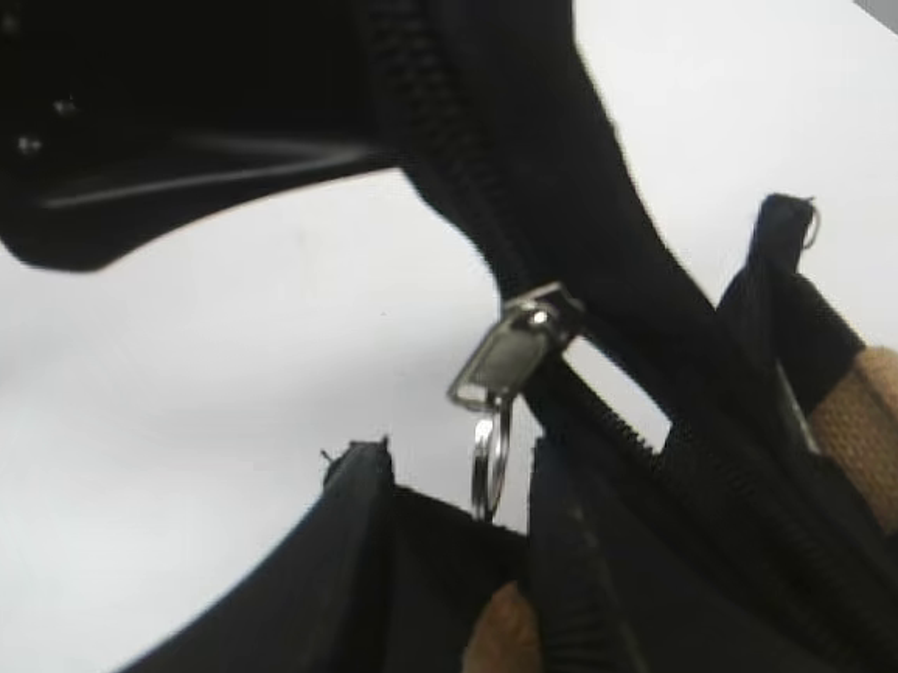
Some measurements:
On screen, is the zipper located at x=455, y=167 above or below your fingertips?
The zipper located at x=455, y=167 appears above the fingertips in the photo.
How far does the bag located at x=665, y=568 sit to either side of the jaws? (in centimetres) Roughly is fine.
Maybe 2cm right.
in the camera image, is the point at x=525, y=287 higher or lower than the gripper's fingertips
In the camera image, the point at x=525, y=287 appears higher than the gripper's fingertips.
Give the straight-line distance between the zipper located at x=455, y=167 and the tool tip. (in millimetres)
57mm from the fingertips.
